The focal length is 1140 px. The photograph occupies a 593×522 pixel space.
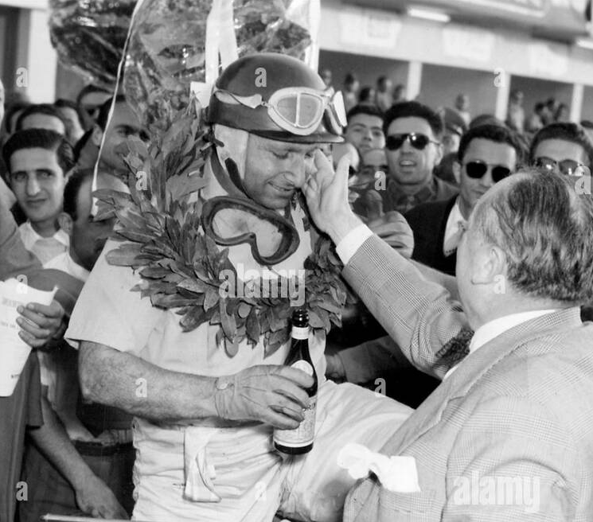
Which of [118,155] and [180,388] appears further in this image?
[118,155]

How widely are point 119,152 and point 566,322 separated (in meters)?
1.75

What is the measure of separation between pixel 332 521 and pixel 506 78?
17859mm

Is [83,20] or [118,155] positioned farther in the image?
[83,20]

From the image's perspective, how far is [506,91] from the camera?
2095 centimetres

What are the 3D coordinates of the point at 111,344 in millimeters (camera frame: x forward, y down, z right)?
(3066, 227, -502)

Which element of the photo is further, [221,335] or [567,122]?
[567,122]

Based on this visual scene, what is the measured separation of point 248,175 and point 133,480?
1.15m

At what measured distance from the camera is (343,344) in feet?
15.8

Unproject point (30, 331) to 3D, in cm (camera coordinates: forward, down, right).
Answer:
(378, 24, -89)

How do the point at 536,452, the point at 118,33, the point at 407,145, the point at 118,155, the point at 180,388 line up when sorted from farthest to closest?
the point at 407,145
the point at 118,33
the point at 118,155
the point at 180,388
the point at 536,452

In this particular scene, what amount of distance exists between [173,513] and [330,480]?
19.1 inches

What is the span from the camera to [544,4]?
61.9 ft

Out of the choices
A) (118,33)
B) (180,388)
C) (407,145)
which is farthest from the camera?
(407,145)

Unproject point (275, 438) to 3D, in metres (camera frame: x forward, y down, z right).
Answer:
(3.02, 0.47, -0.06)

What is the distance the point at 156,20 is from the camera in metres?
3.94

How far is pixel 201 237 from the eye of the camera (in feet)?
10.3

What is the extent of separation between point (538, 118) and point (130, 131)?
12.7m

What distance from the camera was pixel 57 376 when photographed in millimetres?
4262

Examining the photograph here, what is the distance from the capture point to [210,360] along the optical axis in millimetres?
3197

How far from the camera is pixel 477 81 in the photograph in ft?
67.2

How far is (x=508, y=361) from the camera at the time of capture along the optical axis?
88.4 inches

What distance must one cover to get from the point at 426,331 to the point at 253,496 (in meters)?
0.69
